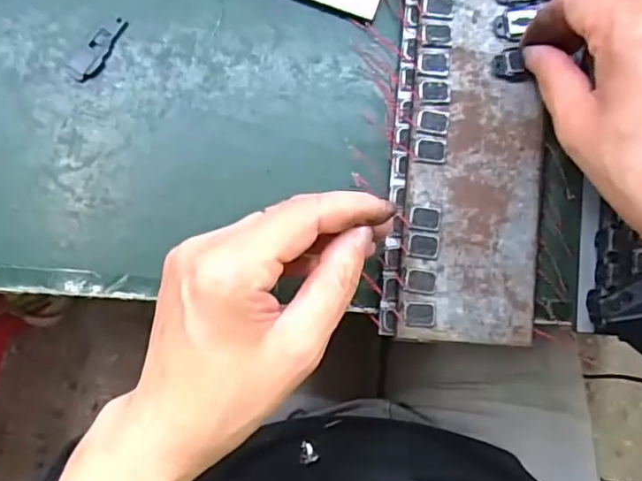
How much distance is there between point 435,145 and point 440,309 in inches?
3.37

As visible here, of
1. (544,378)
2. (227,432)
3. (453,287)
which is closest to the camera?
(227,432)

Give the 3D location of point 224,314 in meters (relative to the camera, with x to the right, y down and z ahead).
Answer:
(-0.035, 0.027, 0.210)

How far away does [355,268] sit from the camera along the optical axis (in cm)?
24.2

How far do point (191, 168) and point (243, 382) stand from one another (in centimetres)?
13.4

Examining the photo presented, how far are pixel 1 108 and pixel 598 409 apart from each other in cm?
104.7

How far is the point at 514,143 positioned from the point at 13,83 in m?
0.27

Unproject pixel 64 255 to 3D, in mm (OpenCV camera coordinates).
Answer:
(-134, 8, 304)

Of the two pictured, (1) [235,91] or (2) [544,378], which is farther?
(2) [544,378]

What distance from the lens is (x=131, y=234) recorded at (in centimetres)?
30.6

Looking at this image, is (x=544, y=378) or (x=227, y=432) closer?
(x=227, y=432)

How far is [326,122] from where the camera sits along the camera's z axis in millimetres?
313

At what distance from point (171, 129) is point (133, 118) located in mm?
21

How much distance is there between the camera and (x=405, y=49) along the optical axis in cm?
31.0

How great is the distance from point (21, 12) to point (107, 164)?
9.4cm

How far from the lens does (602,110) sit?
0.24 meters

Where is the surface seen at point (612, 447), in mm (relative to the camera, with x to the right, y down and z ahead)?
(526, 374, 1038)

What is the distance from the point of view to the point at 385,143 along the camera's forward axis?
309 millimetres

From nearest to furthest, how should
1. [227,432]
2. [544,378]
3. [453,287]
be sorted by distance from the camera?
[227,432] < [453,287] < [544,378]

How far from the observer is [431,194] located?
302 millimetres

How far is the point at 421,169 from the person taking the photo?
30.3 cm

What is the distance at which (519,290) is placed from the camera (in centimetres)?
30.1
